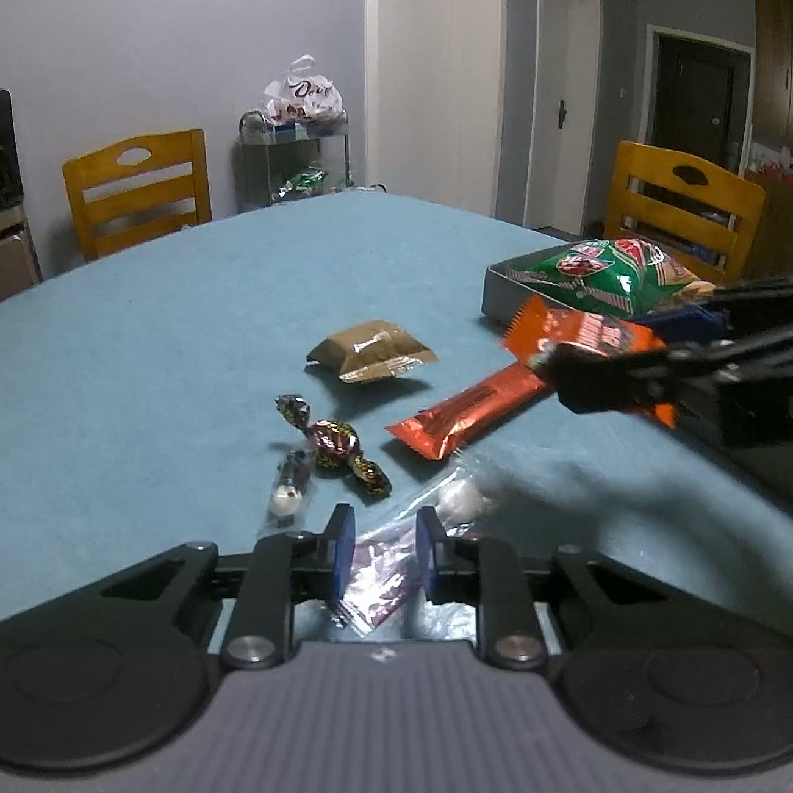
> If the gripper were lined up over the gold-wrapped candy at (340, 448) but meant to reach the long red bar at (471, 409), which way should it shift in the image, left or right?
right
> If we keep only the pixel columns to the left of the gold-wrapped candy at (340, 448)'s center, is the long red bar at (471, 409)'s center kept?
no
